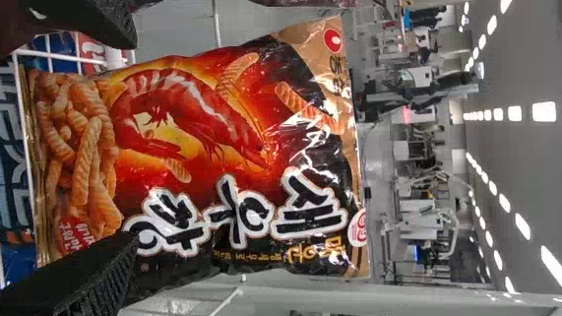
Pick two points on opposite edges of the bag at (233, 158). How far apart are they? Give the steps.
True span: about 20.4 cm
Endpoints: (35, 180), (356, 146)
Apparent span = sqrt((356 - 35)^2 + (180 - 146)^2) = 323 px
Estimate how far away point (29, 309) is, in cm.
9.5
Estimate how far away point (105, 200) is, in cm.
22.4
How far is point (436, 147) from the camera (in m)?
7.446
